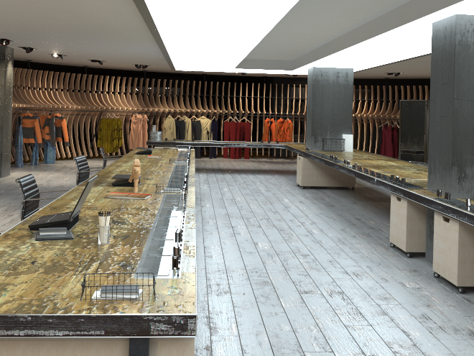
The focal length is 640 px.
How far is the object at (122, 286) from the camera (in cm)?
264.3
